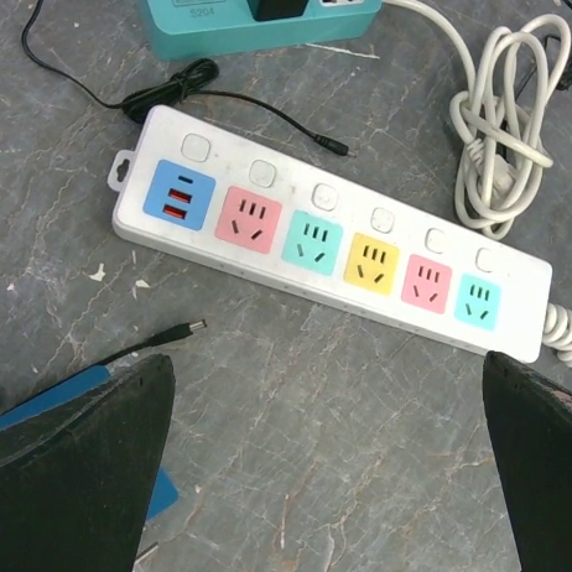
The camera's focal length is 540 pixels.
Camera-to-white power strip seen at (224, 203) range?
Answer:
approximately 31.6 cm
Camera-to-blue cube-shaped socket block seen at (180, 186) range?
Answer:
approximately 30.8 cm
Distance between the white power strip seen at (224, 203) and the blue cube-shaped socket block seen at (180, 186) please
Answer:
approximately 2.7 cm
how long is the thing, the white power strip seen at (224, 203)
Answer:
approximately 31.0 cm
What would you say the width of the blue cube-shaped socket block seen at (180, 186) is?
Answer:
approximately 3.3 cm
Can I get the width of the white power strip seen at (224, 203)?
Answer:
approximately 8.0 cm
